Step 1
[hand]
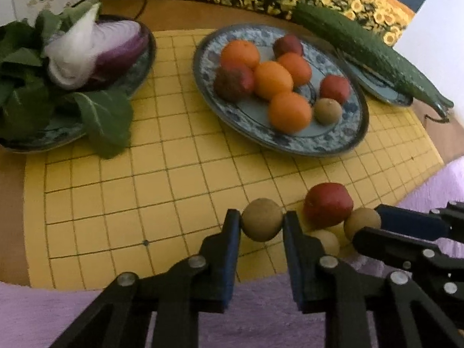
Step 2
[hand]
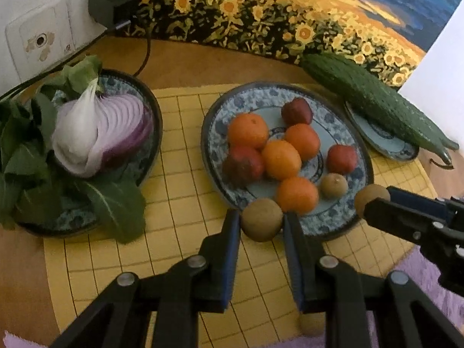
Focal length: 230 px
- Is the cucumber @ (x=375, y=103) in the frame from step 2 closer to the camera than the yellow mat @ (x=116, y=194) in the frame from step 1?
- No
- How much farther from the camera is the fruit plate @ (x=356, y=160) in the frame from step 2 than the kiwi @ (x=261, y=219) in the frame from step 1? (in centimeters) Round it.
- 10 centimetres
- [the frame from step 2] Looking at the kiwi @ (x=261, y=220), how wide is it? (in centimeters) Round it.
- 2 centimetres
